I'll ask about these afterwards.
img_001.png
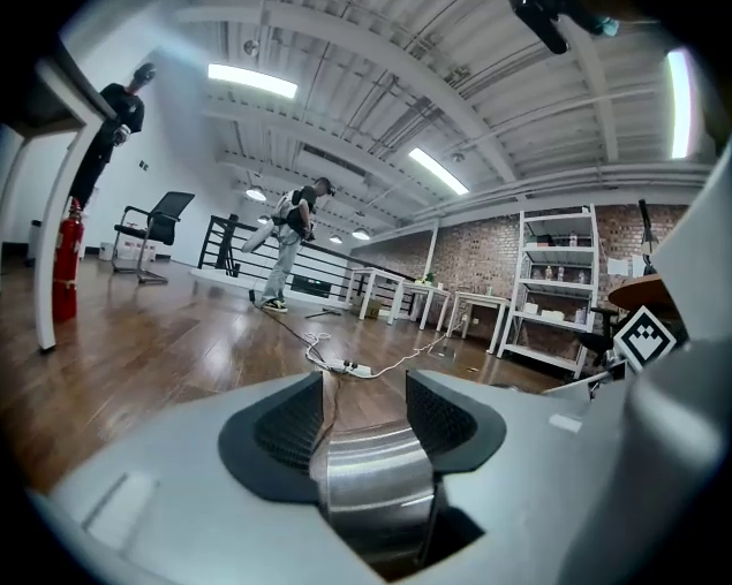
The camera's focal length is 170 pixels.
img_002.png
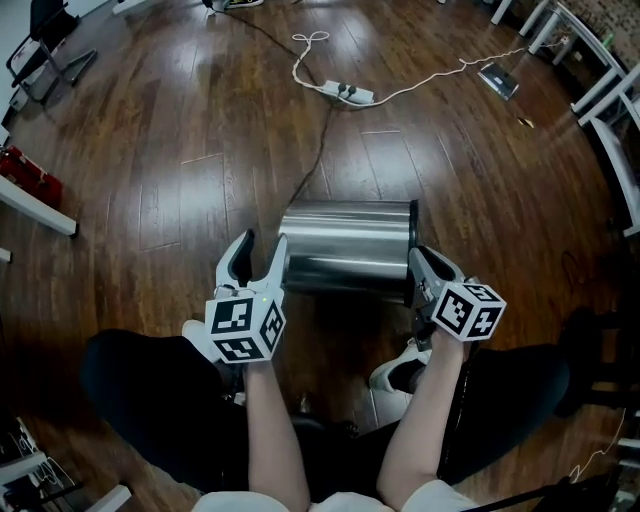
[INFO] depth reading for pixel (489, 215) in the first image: 2.84 m
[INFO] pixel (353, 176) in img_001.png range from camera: 3.14 m
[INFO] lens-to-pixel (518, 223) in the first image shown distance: 2.32 m
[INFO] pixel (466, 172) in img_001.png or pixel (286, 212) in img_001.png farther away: Pixel (466, 172) in img_001.png
